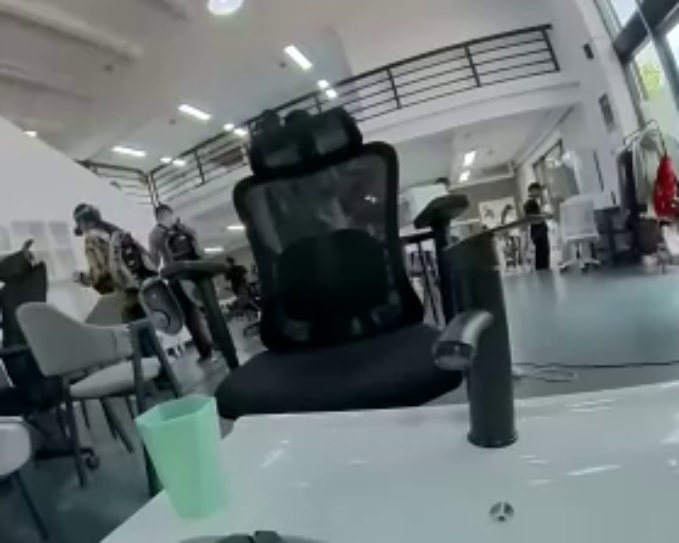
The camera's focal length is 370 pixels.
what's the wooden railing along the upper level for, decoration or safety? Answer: the railing looks like black metal, not wood
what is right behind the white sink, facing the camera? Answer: a black mesh office chair
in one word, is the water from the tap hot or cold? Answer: unknown
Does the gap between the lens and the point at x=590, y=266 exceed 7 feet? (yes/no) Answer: Yes.
